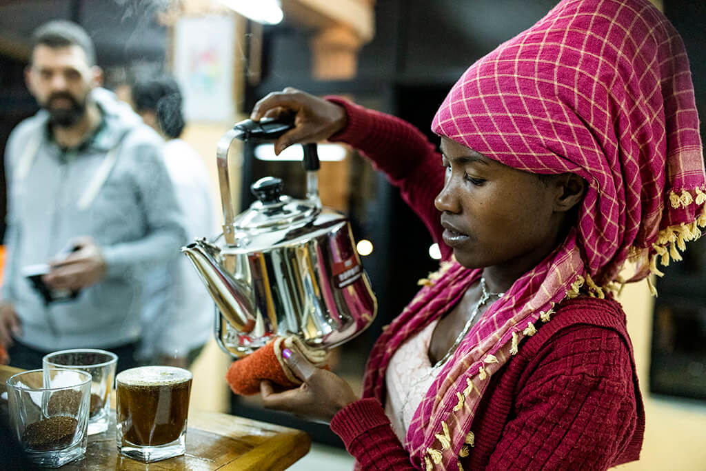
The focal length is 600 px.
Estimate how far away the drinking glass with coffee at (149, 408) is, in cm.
72.2
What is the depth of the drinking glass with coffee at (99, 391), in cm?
82.8
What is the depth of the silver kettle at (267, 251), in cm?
85.5
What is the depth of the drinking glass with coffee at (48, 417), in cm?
68.1
